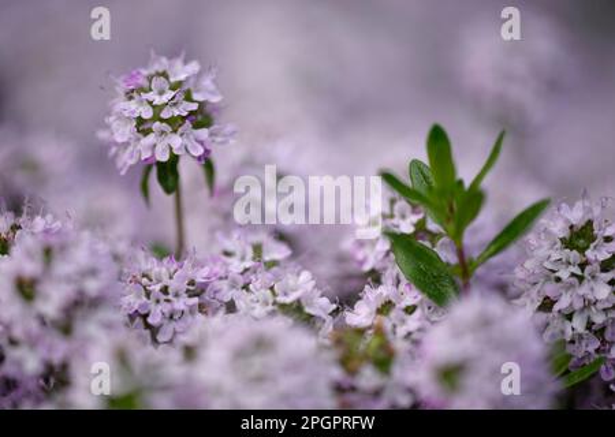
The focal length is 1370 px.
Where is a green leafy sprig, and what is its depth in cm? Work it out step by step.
Position in the image: (450, 219)
Edge pixels: (443, 305), (446, 133)
Size in the image = √((446 - 443)² + (305 - 133)²) = 172 px
Real size ≈ 1.9 cm
Depth = focal length · real size / size in the image = 1370 · 1.9 / 172 = 15.1 cm
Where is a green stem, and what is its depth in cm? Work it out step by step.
Position in the image: (179, 223)
Edge pixels: (178, 180), (179, 258)
Size in the image = √((179 - 178)² + (258 - 180)²) = 78 px
Real size ≈ 1.0 cm
Depth = focal length · real size / size in the image = 1370 · 1.0 / 78 = 17.6 cm
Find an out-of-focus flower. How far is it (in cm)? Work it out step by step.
Position in the image: (261, 365)
Edge pixels: (186, 347), (335, 378)
Size in the image = √((335 - 186)² + (378 - 347)²) = 152 px
Real size ≈ 1.4 cm
Depth = focal length · real size / size in the image = 1370 · 1.4 / 152 = 12.6 cm
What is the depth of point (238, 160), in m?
0.194
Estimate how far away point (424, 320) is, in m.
0.145
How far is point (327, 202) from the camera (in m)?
0.190
